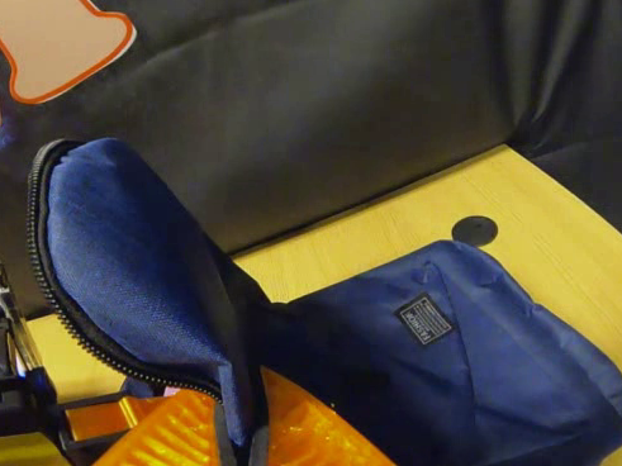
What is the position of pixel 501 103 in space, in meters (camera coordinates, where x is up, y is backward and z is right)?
(0.175, -0.441, 0.243)

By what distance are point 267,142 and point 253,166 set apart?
36 mm

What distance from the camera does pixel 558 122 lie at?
451 millimetres

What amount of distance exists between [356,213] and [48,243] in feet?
1.449

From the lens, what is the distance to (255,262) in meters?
0.512

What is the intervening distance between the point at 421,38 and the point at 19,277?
2.100 ft

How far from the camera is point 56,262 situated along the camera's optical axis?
9.5 centimetres

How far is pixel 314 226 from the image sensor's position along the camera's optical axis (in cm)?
52.8

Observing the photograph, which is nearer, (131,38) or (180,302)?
(180,302)

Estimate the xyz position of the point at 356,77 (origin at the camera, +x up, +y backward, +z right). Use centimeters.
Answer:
(17.8, -38.6, 5.1)

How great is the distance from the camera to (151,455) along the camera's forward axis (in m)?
0.081

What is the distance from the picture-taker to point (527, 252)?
13.81 inches

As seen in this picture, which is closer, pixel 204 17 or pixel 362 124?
pixel 204 17

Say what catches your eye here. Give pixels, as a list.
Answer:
- bag (476, 371)

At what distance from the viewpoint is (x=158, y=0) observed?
285 millimetres

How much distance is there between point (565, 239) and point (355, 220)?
0.258m

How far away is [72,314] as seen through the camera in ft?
0.311

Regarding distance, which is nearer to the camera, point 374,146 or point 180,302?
point 180,302
